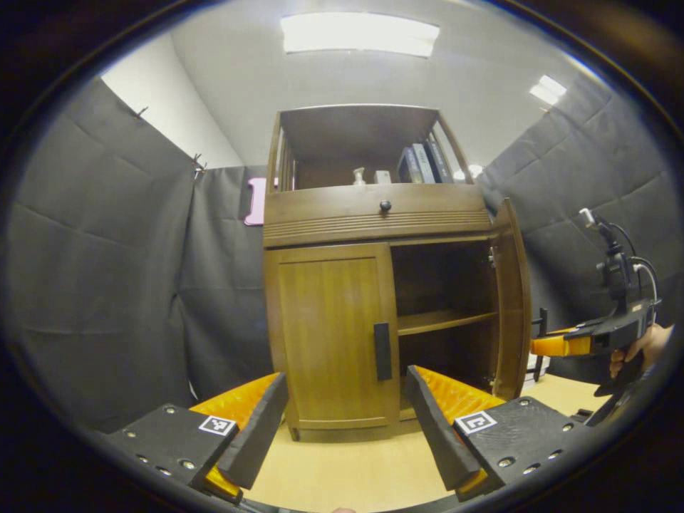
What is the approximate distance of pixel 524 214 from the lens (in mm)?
1045

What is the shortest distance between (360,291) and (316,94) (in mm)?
2713

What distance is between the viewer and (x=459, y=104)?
178.9 centimetres

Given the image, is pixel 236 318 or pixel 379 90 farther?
pixel 379 90

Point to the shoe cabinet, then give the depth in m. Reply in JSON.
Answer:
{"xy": [380, 285], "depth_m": 0.500}

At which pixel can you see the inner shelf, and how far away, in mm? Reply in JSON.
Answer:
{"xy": [440, 323], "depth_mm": 506}

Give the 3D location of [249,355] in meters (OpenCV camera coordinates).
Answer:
(-0.483, 0.583, 1.021)

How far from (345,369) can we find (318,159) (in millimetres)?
1029

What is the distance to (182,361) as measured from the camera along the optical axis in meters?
0.801

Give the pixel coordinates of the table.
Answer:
(345, 471)

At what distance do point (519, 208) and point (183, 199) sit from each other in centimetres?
208.6

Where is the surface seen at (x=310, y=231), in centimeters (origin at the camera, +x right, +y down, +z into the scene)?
(-7.6, -6.7, 53.7)

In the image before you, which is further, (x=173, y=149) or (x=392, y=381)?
(x=173, y=149)

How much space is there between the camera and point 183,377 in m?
0.758

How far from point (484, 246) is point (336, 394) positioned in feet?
1.944

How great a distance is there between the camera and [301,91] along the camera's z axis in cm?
195.0

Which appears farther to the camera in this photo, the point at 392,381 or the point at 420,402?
the point at 392,381

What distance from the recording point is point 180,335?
0.866m

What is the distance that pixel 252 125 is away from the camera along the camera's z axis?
239.0 cm

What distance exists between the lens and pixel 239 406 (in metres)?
0.094
